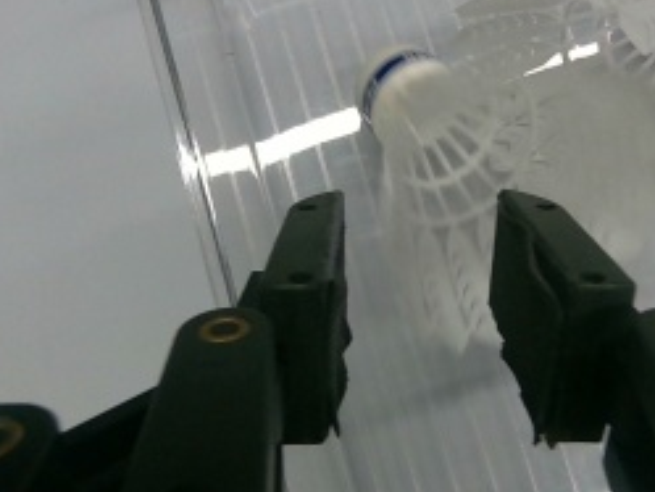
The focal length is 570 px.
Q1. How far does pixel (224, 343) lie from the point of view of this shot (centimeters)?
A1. 7.6

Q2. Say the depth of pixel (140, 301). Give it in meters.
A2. 0.173

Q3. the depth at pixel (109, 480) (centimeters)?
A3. 6.9

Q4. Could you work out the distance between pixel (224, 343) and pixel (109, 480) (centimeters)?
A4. 2.1

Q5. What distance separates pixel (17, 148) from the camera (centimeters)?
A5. 18.6

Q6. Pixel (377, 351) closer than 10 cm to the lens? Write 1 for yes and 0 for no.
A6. 0

